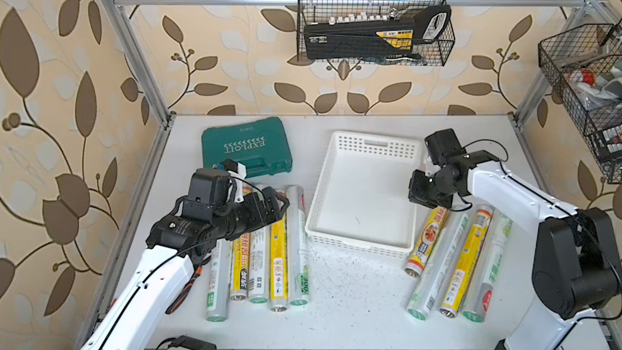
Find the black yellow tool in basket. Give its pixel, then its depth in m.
(398, 33), 0.821 m
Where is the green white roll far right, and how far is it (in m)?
(487, 266), 0.869 m
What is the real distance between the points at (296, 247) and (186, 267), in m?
0.417
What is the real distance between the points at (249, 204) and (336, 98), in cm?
61.3
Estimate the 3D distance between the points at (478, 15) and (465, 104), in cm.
32.5
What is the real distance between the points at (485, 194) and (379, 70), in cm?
59.3
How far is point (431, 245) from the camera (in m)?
0.914
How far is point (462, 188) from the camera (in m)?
0.684
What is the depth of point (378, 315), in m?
0.844
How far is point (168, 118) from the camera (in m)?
1.255
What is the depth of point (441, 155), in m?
0.747
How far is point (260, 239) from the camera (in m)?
0.911
